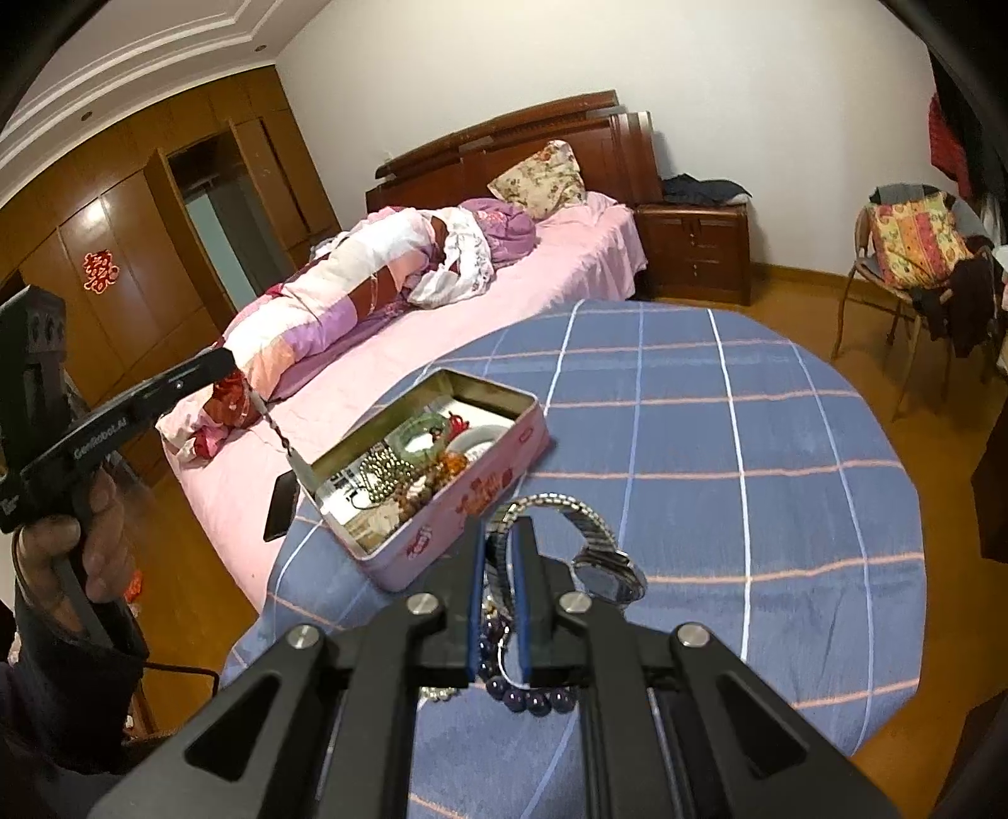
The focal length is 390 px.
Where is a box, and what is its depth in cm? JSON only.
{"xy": [394, 564], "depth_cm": 25.6}
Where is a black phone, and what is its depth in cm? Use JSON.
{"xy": [285, 490], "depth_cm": 65.6}
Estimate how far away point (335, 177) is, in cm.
255.7
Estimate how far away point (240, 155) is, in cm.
191.4
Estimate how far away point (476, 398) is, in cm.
40.5
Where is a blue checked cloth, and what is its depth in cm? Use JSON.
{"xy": [747, 479], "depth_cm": 24.4}
